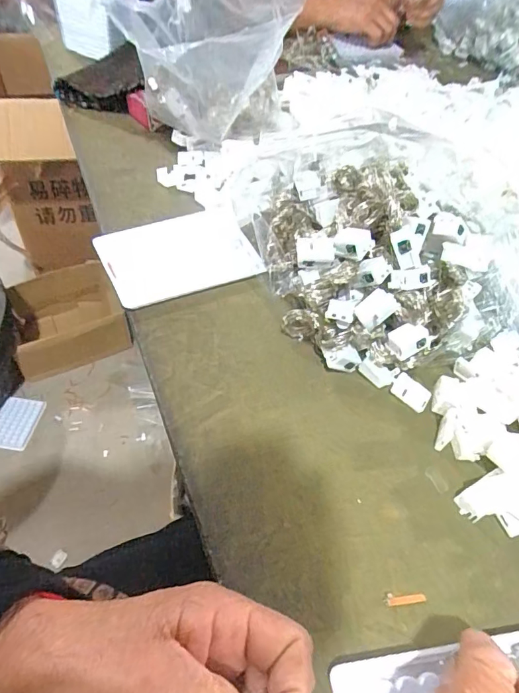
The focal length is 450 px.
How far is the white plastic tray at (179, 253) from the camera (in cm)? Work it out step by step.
Edges: (106, 274), (246, 236)
Physical span ≈ 12.8 cm
Span in pixels = √((246 − 106)² + (274 − 236)²) = 145 px
Depth = focal length × physical span / span in pixels = 450 × 12.8 / 145 = 39.7 cm
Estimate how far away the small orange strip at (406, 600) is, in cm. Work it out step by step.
Edges: (386, 600), (427, 599)
Physical span ≈ 2.2 cm
Span in pixels = √((427 − 386)² + (600 − 599)²) = 41 px
Depth = focal length × physical span / span in pixels = 450 × 2.2 / 41 = 24.1 cm
